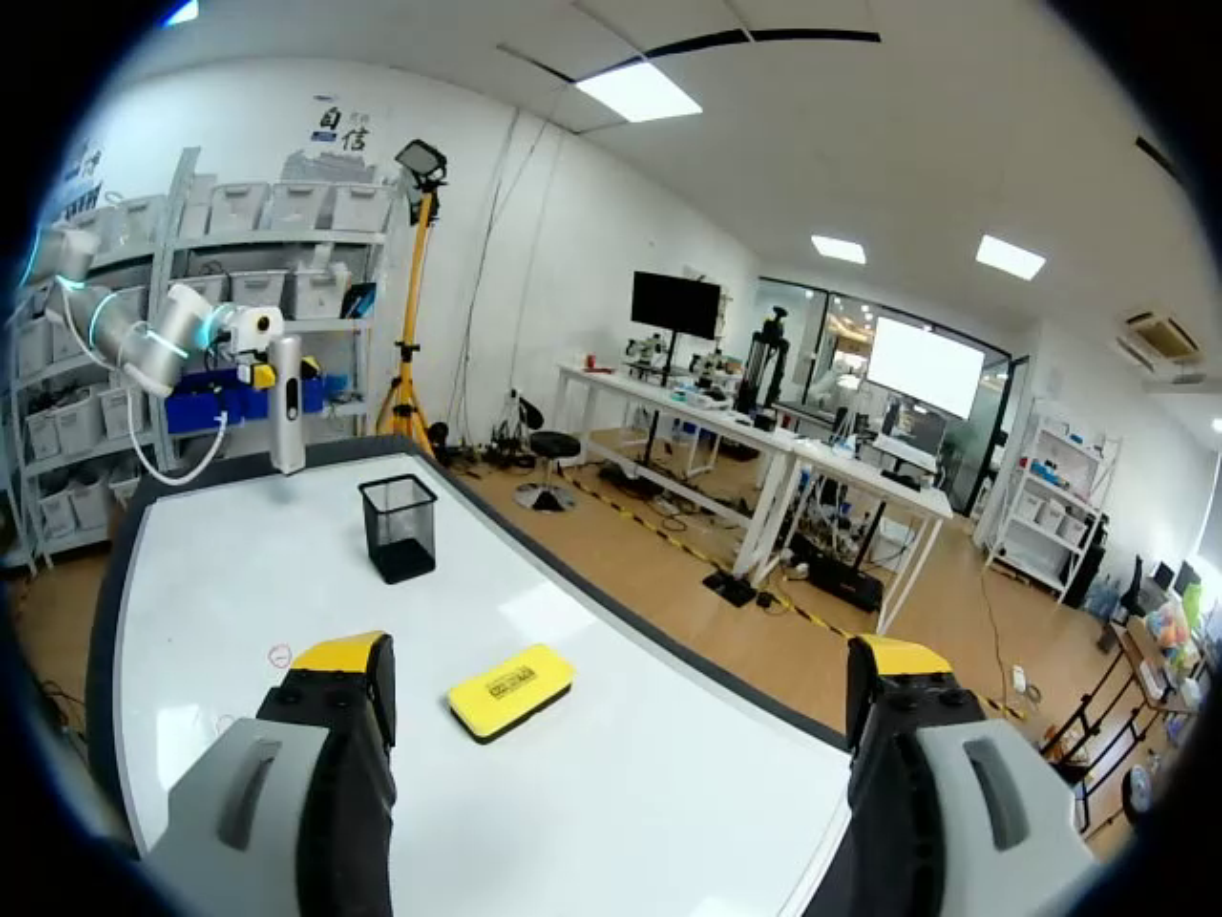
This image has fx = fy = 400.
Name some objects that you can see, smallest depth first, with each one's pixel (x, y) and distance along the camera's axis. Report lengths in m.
1. yellow whiteboard eraser: [489, 703], 0.266 m
2. black mesh pen holder: [398, 509], 0.374 m
3. white storage bin: [358, 207], 1.216 m
4. white storage bin: [319, 293], 1.285 m
5. white desk: [928, 505], 1.303 m
6. white projection screen: [944, 373], 1.452 m
7. white desk: [776, 446], 1.677 m
8. black stool: [550, 447], 2.096 m
9. black monitor: [686, 306], 2.350 m

